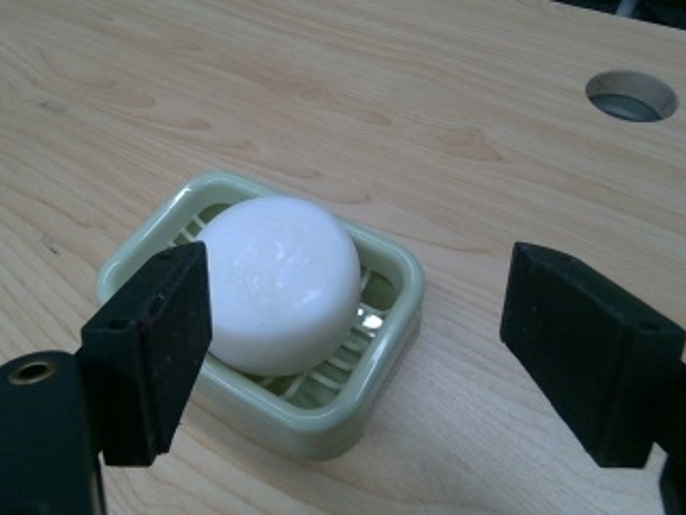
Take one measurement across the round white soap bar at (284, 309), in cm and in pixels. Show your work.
Actual span ~ 6.5 cm
Edge pixels: (274, 199), (291, 372)
Span in pixels = sqrt((291 - 274)**2 + (372 - 199)**2) = 174 px
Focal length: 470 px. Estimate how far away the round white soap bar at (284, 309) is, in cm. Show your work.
Distance = focal length * actual span / span in pixels = 470 * 6.5 / 174 = 17.6 cm
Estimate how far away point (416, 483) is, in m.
0.167
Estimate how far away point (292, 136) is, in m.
0.279
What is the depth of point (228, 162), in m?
0.271
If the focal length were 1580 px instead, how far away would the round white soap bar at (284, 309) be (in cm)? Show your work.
Distance = focal length * actual span / span in pixels = 1580 * 6.5 / 174 = 59.0 cm
